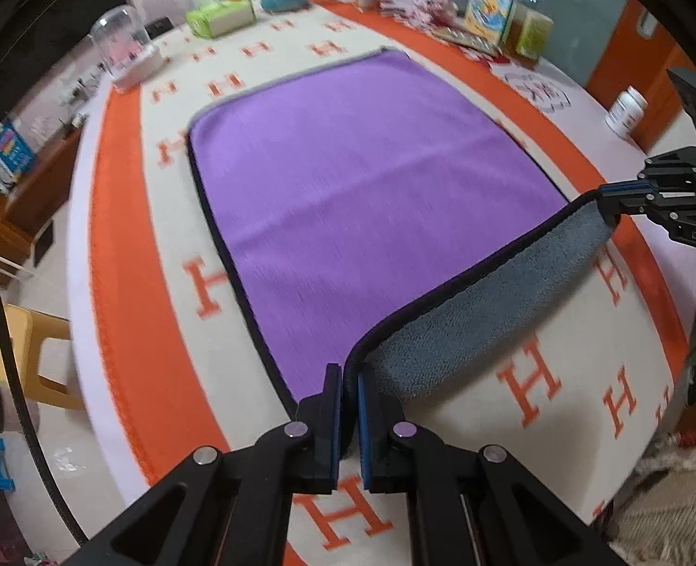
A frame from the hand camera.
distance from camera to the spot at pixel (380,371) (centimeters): 13.0
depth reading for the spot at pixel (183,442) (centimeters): 14.7
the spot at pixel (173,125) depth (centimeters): 25.5
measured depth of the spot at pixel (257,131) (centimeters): 23.2
